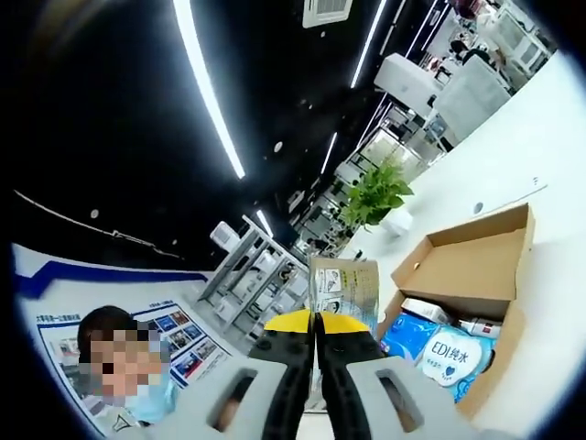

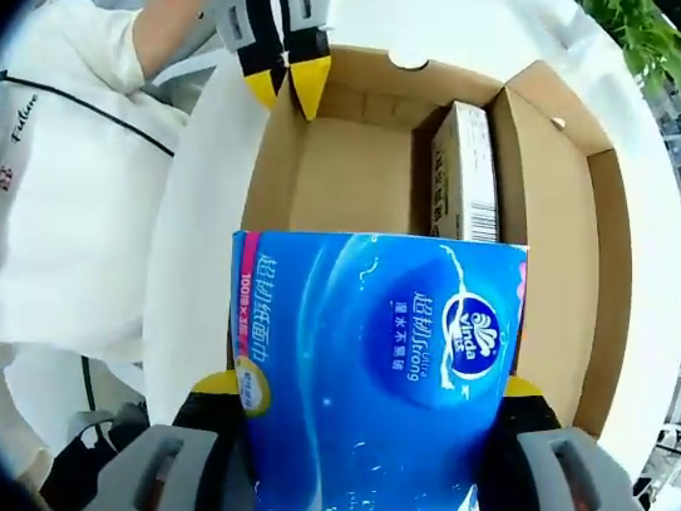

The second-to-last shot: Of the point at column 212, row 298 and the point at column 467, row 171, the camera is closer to the point at column 467, row 171.
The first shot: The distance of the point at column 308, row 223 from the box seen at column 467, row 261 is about 582.3 cm.
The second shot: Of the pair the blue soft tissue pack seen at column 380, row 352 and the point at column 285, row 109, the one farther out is the point at column 285, row 109.
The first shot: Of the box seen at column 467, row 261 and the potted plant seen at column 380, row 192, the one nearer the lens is the box.
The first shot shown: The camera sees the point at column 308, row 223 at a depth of 606.9 cm.
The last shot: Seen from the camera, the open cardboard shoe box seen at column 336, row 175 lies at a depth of 21.9 cm.
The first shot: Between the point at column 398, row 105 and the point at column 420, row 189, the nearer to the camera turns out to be the point at column 420, row 189.
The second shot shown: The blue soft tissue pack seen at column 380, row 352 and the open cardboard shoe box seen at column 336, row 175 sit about 18.3 cm from each other.
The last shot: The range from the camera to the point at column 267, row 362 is 6.6 cm.
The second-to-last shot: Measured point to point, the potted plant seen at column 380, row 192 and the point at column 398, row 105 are 551.9 cm apart.
